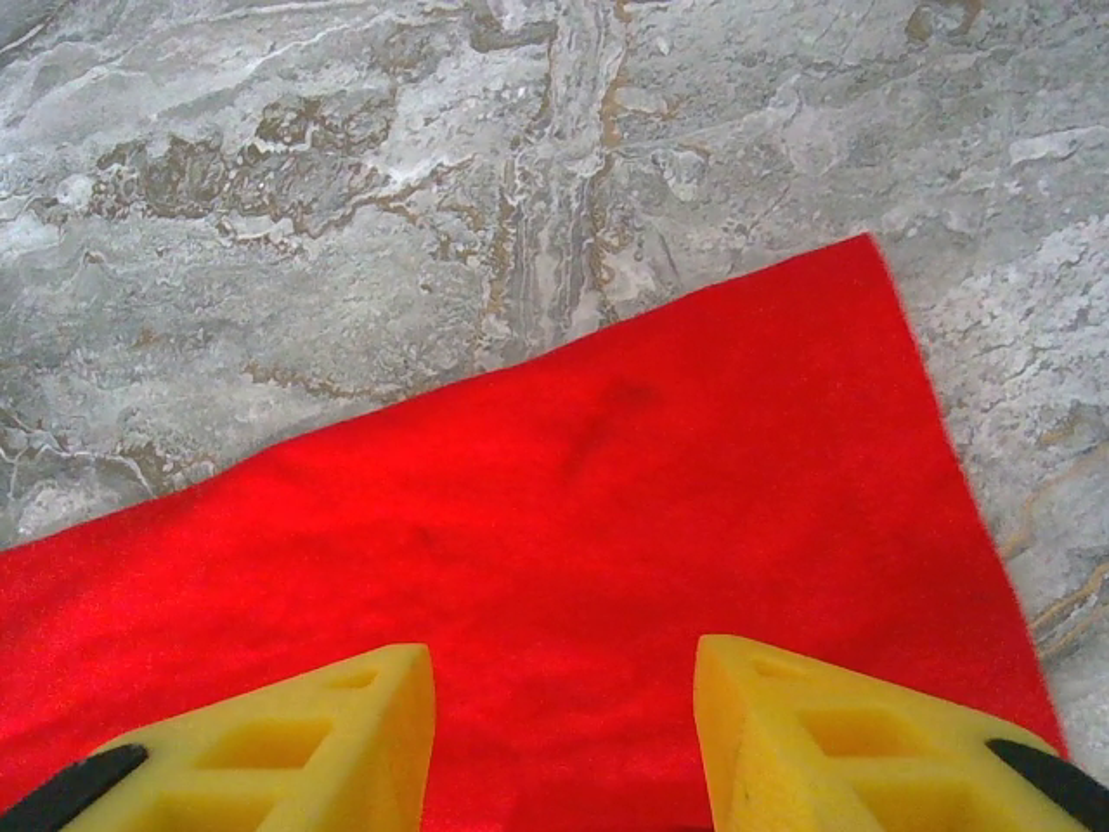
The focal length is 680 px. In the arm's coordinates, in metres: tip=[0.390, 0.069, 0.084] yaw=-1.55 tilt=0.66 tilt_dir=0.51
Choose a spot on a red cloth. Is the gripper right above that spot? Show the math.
Red cloth: at (730, 463)
Going straight down, the gripper lands at: (662, 606)
Gap right in the image ≈ 0.017 m
Gap up in the image ≈ 0.031 m
Image right, in the arm's axes = (cos(yaw), sin(yaw)) = (cos(-1.55), sin(-1.55)) = (0.021, -1.000)
Image up, in the arm's axes = (-sin(yaw), cos(yaw)) = (1.000, 0.021)
Move = gap right × image right + gap up × image up = 0.017 × (0.021, -1.000) + 0.031 × (1.000, 0.021) = (0.031, -0.016) m
New position = tip + move = (0.390, 0.069) + (0.031, -0.016) = (0.421, 0.053) m
Distance to move = √(0.031² + (-0.016)²) = 0.035 m
Lined up (within 0.02 m)? 0.035 ≥ 0.02, so no
